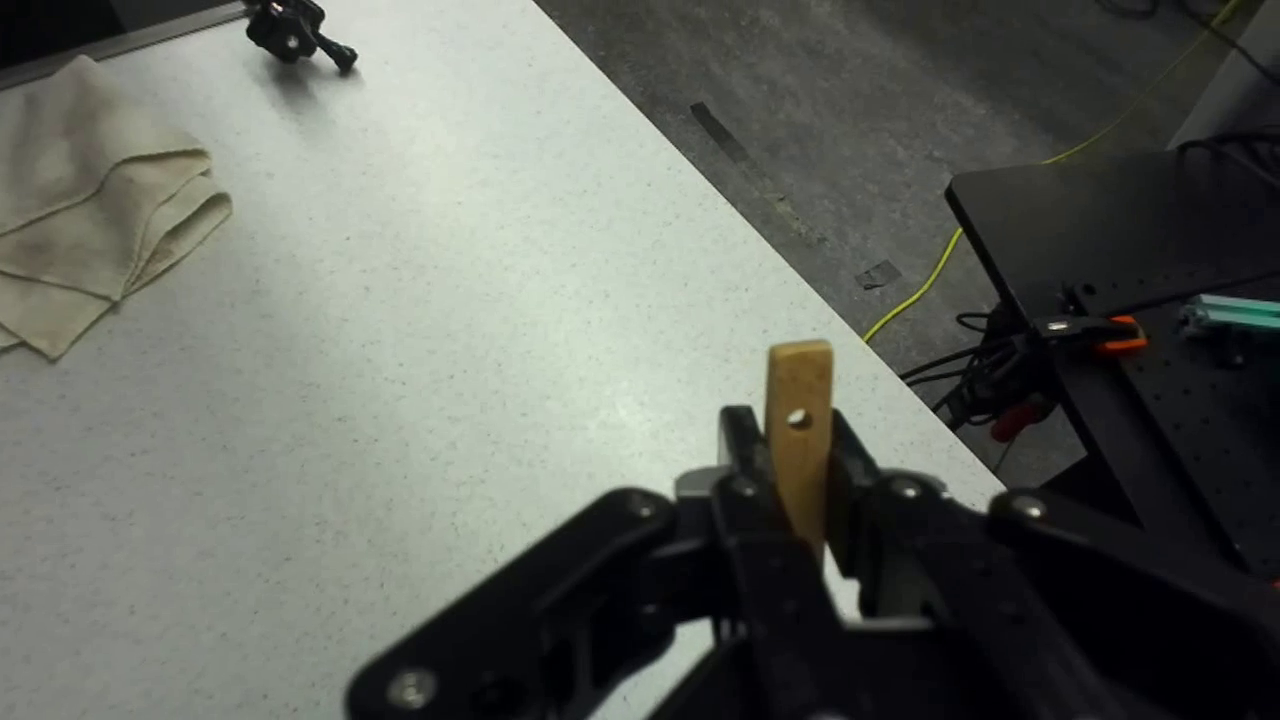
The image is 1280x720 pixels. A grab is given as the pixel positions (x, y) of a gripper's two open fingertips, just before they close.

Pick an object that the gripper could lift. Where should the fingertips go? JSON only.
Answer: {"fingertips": [[1051, 312], [1074, 373]]}

